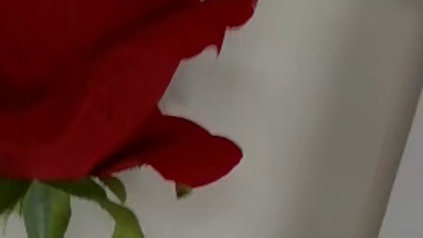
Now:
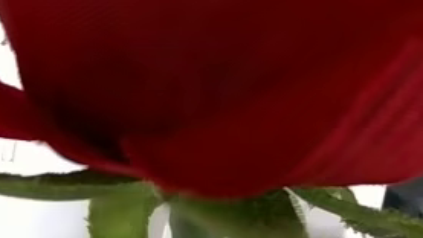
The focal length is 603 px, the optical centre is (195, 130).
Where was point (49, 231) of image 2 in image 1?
out of view
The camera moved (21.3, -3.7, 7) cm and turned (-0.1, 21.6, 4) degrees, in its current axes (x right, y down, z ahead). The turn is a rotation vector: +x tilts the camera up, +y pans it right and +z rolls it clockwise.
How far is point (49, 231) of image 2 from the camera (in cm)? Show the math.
In image 1: out of view, so can't triangulate
Depth by eye ≈ 25.2 cm
